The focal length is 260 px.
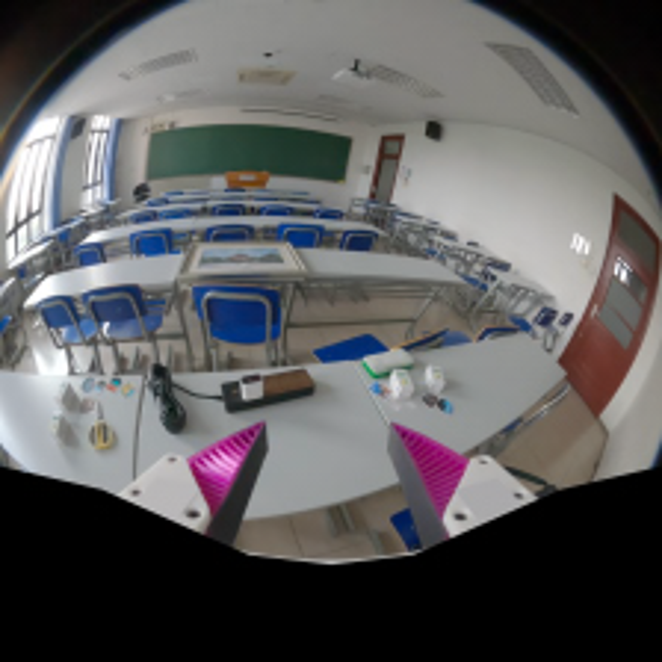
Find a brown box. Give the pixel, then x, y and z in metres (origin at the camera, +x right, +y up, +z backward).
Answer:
(288,385), at (-0.105, -0.134, -0.611)

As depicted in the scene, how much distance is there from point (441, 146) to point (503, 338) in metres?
4.761

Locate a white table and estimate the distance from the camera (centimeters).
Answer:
[326,430], 56.1 centimeters

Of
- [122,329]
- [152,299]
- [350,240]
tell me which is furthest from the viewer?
[350,240]

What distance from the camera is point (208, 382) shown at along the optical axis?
0.601 m

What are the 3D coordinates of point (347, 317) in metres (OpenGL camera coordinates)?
(0.153, 0.119, -2.495)

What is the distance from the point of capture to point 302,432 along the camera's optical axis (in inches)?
21.34

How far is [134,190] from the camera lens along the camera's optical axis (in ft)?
13.234

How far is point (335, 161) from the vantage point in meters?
6.183

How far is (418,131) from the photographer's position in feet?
14.020

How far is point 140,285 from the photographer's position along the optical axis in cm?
91.0

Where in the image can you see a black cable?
(166,397)

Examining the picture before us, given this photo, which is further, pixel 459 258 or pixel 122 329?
pixel 459 258

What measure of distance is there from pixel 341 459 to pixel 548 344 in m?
3.001

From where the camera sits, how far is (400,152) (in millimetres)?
5053

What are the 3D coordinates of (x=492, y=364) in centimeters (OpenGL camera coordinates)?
(64.9, -14.1, -89.4)

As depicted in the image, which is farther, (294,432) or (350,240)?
(350,240)

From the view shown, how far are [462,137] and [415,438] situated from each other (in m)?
5.330

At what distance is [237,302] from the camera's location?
3.352 feet

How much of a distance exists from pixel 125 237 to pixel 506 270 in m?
4.383
